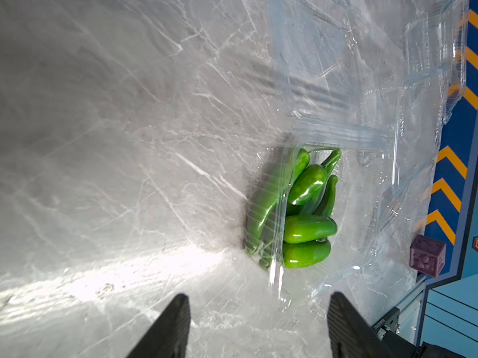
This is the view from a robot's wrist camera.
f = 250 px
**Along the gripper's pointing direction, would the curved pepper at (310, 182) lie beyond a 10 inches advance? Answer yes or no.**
no

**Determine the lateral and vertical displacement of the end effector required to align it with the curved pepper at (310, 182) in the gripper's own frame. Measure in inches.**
1.7 right / 1.1 down

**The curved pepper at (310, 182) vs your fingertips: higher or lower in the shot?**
higher

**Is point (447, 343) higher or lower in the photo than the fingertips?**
lower

